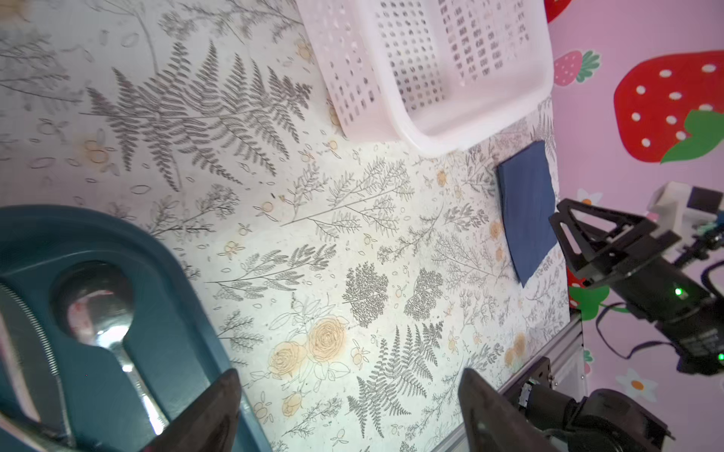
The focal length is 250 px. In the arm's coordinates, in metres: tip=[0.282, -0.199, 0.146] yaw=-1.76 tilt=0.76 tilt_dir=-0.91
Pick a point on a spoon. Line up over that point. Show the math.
Spoon: at (94, 290)
Spot straight below the gripper: (260, 315)
Error right in the image ≈ -0.099 m
Error up in the image ≈ 0.027 m
Image right, in the arm's axes = (cos(yaw), sin(yaw)) = (cos(-1.76), sin(-1.76)) = (-0.188, -0.982)
Image up, in the arm's axes = (-sin(yaw), cos(yaw)) = (0.982, -0.188)
Move = error right × image right + error up × image up = -0.099 × (-0.188, -0.982) + 0.027 × (0.982, -0.188) = (0.045, 0.092) m
New position = tip + move = (0.282, -0.199) + (0.045, 0.092) = (0.327, -0.107) m
Distance to move = √(0.045² + 0.092²) = 0.102 m
Lined up before the move (within 0.02 m)? 0.102 ≥ 0.02, so no
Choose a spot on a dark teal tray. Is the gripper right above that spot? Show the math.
Dark teal tray: at (51, 237)
Spot straight below the gripper: (260, 315)
Error right in the image ≈ -0.119 m
Error up in the image ≈ 0.057 m
Image right, in the arm's axes = (cos(yaw), sin(yaw)) = (cos(-1.76), sin(-1.76)) = (-0.188, -0.982)
Image up, in the arm's axes = (-sin(yaw), cos(yaw)) = (0.982, -0.188)
Move = error right × image right + error up × image up = -0.119 × (-0.188, -0.982) + 0.057 × (0.982, -0.188) = (0.078, 0.106) m
New position = tip + move = (0.282, -0.199) + (0.078, 0.106) = (0.360, -0.093) m
Distance to move = √(0.078² + 0.106²) = 0.132 m
Lined up (within 0.02 m)? 0.132 ≥ 0.02, so no
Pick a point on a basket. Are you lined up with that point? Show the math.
Basket: at (436, 71)
Spot straight below the gripper: (260, 315)
Error right in the image ≈ 0.212 m
Error up in the image ≈ 0.273 m
Image right, in the arm's axes = (cos(yaw), sin(yaw)) = (cos(-1.76), sin(-1.76)) = (-0.188, -0.982)
Image up, in the arm's axes = (-sin(yaw), cos(yaw)) = (0.982, -0.188)
Move = error right × image right + error up × image up = 0.212 × (-0.188, -0.982) + 0.273 × (0.982, -0.188) = (0.228, -0.260) m
New position = tip + move = (0.282, -0.199) + (0.228, -0.260) = (0.510, -0.459) m
Distance to move = √(0.228² + (-0.260)²) = 0.346 m
Lined up (within 0.02 m)? 0.346 ≥ 0.02, so no
